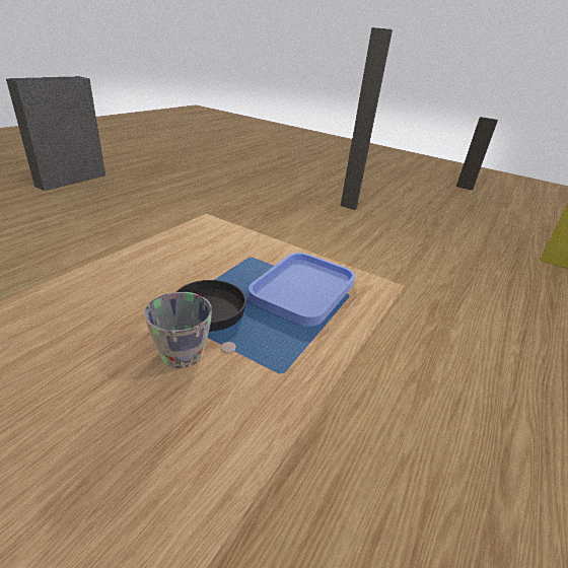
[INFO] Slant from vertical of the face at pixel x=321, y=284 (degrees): 90
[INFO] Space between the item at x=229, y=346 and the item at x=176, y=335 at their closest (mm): 29
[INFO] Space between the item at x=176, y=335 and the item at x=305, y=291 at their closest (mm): 140
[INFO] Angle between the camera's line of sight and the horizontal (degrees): 33
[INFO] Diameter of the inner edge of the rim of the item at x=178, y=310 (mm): 93
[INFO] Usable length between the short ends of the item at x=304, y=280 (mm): 204
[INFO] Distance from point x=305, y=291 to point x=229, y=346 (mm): 221
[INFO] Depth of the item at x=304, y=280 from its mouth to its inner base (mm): 15
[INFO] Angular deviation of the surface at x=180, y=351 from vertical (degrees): 11
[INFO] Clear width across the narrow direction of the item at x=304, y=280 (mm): 149
